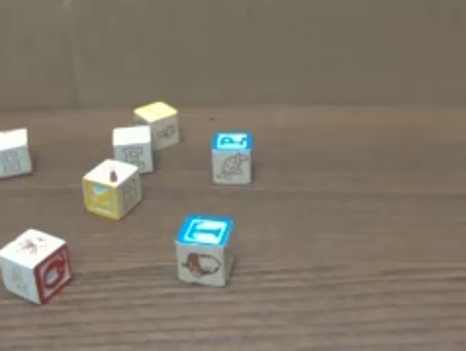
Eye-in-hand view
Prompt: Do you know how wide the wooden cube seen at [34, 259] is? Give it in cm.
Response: 4.4

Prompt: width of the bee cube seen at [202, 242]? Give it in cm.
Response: 3.3

